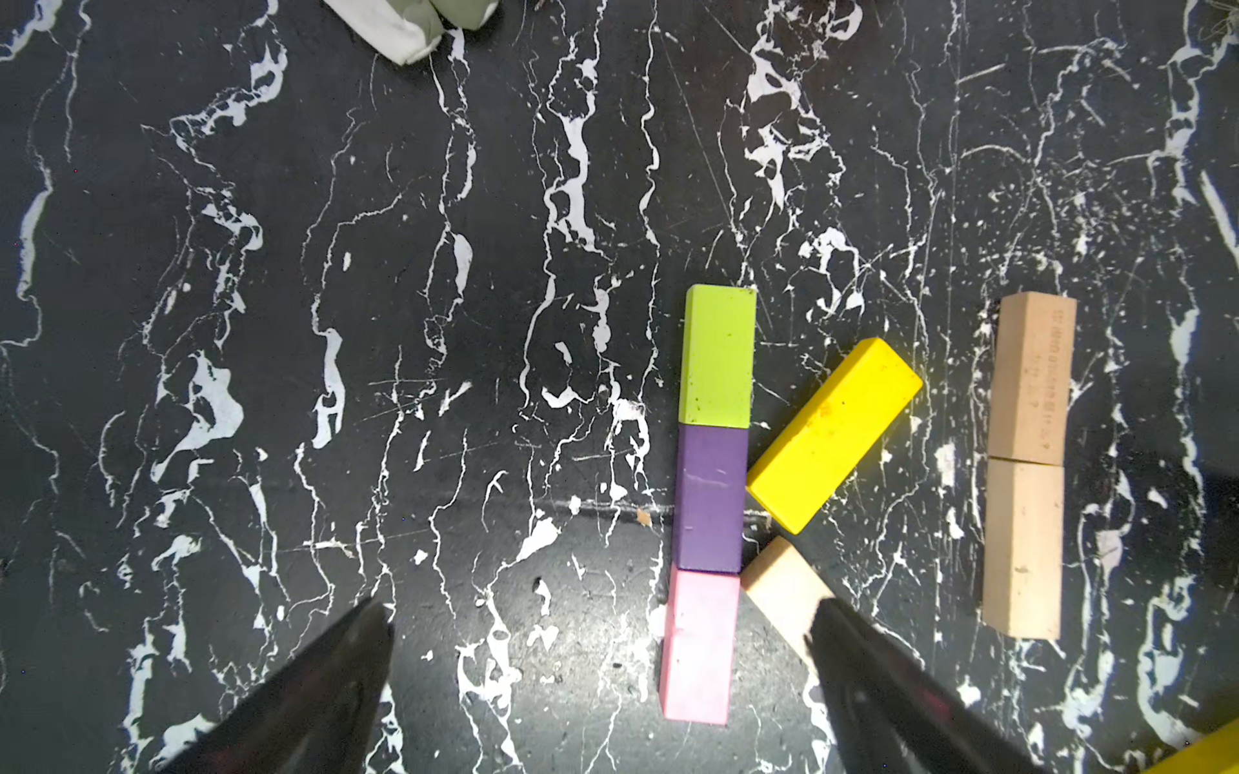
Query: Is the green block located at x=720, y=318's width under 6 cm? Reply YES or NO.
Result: YES.
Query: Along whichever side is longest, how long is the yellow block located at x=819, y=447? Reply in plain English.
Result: It comes to about 9.1 cm.
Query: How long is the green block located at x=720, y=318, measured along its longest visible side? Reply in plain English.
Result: It's 6.0 cm long.
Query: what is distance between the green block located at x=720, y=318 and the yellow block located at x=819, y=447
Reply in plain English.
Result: Straight line: 7.1 cm.
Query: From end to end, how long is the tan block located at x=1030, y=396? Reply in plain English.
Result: Somewhere around 7.5 cm.
